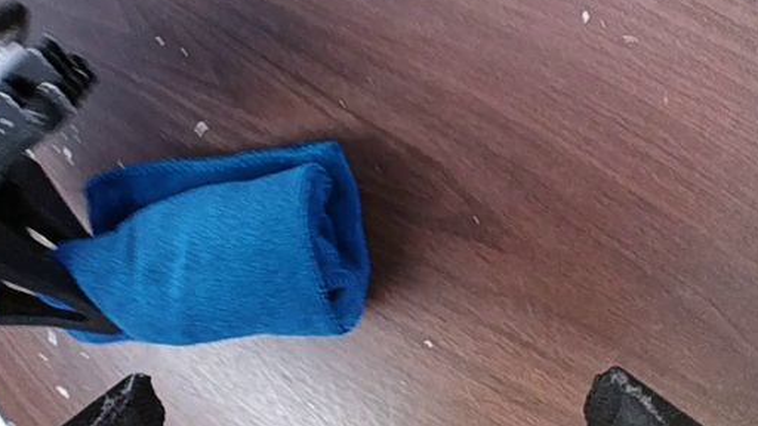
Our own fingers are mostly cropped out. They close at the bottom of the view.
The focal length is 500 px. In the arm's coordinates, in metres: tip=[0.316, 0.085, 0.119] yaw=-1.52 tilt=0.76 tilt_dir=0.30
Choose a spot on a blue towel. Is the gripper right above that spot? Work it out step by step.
Blue towel: pixel (234, 246)
Spot straight below the gripper: (437, 352)
Offset right in the image ≈ -0.062 m
Offset up in the image ≈ 0.041 m
Image right, in the arm's axes = (cos(yaw), sin(yaw)) = (cos(-1.52), sin(-1.52)) = (0.051, -0.999)
Image up, in the arm's axes = (-sin(yaw), cos(yaw)) = (0.999, 0.051)
Move = offset right × image right + offset up × image up = -0.062 × (0.051, -0.999) + 0.041 × (0.999, 0.051) = (0.038, 0.064) m
New position = tip + move = (0.316, 0.085) + (0.038, 0.064) = (0.354, 0.149) m
Length of the move = √(0.038² + 0.064²) = 0.074 m
Lined up (within 0.02 m)? 0.074 ≥ 0.02, so no
